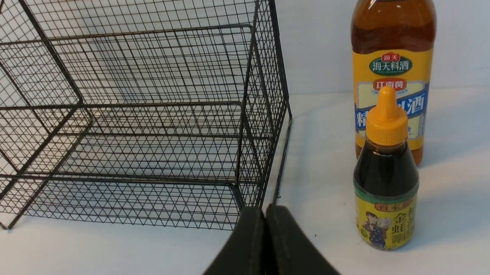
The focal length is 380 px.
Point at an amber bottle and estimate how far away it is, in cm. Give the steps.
Pixel: (390, 38)
Edge pixels: (352, 63), (430, 71)
Size in the image = √((430 − 352)² + (71 − 63)²) = 78 px
Physical size ≈ 7.3 cm
Distance = focal length × physical size / size in the image = 380 × 7.3 / 78 = 35.6 cm
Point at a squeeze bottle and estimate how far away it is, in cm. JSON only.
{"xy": [386, 175], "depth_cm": 32.6}
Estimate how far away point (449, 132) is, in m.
0.50
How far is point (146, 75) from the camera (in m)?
0.65
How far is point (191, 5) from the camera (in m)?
0.55
